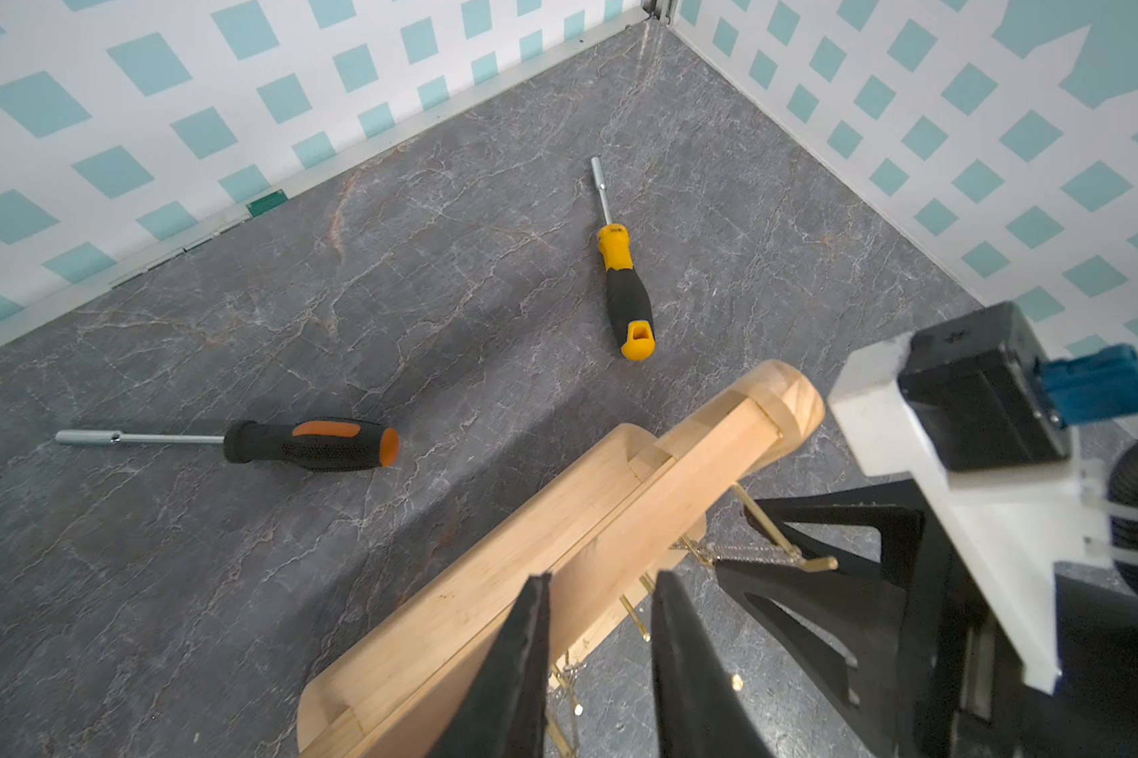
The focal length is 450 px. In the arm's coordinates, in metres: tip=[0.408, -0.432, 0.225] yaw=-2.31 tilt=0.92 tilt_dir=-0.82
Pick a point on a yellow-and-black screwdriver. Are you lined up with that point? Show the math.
Yellow-and-black screwdriver: pixel (625, 294)
Where the gripper would land, going straight down: (588, 600)
Offset right in the image ≈ 0.041 m
Offset up in the image ≈ 0.189 m
Image right, in the arm's axes = (cos(yaw), sin(yaw)) = (cos(-2.31), sin(-2.31)) = (-0.674, -0.739)
Image up, in the arm's axes = (-sin(yaw), cos(yaw)) = (0.739, -0.674)
Move = offset right × image right + offset up × image up = 0.041 × (-0.674, -0.739) + 0.189 × (0.739, -0.674) = (0.112, -0.158) m
Goal = tip + move = (0.408, -0.432) + (0.112, -0.158) = (0.520, -0.590) m
Length of the move = √(0.112² + (-0.158)²) = 0.194 m
Lined up (within 0.02 m)? 0.194 ≥ 0.02, so no
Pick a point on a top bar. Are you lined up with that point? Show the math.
Top bar: pixel (578, 512)
Where the gripper would land, going straight down: (588, 600)
Offset right in the image ≈ 0.008 m, ignoring height (the point only appears left of the landing spot because of the viewpoint)
Offset up in the image ≈ 0.043 m
Image right, in the arm's axes = (cos(yaw), sin(yaw)) = (cos(-2.31), sin(-2.31)) = (-0.674, -0.739)
Image up, in the arm's axes = (-sin(yaw), cos(yaw)) = (0.739, -0.674)
Move = offset right × image right + offset up × image up = 0.008 × (-0.674, -0.739) + 0.043 × (0.739, -0.674) = (0.026, -0.035) m
Goal = tip + move = (0.408, -0.432) + (0.026, -0.035) = (0.434, -0.467) m
Length of the move = √(0.026² + (-0.035)²) = 0.044 m
Lined up (within 0.02 m)? 0.044 ≥ 0.02, so no
